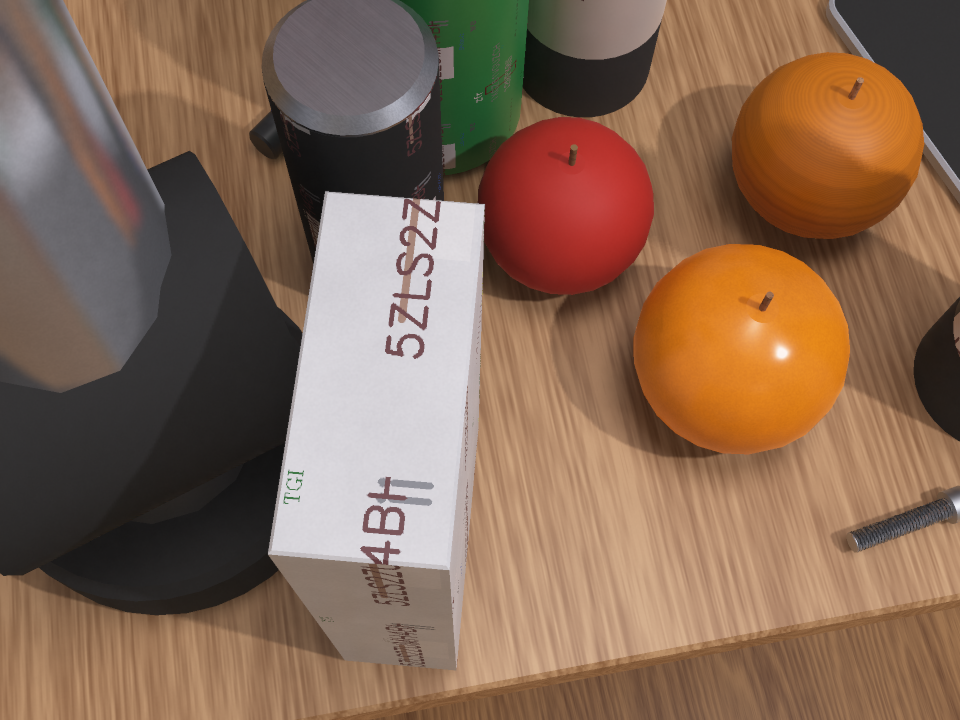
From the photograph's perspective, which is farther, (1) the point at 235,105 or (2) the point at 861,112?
(1) the point at 235,105

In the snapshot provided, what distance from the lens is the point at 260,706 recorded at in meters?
0.398

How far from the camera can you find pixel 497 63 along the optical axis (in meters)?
0.418

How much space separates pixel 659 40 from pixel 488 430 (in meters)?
0.197

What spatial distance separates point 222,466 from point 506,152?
16.1 cm

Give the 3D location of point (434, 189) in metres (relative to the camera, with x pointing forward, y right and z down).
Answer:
(0.391, -0.016, -0.058)

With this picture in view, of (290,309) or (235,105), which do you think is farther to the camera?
(235,105)

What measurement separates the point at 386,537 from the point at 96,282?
10.1 cm

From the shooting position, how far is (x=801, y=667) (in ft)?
3.808

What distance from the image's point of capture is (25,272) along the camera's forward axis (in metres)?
0.269

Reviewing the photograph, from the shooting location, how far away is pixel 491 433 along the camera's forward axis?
436mm

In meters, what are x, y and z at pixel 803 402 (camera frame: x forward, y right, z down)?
(0.383, 0.108, 0.014)

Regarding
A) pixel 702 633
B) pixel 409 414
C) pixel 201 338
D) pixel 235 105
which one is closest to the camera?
pixel 409 414

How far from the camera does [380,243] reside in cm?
27.5

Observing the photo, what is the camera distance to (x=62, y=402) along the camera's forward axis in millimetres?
300

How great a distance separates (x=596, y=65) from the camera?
45.7 centimetres

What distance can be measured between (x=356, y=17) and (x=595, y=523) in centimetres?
19.8
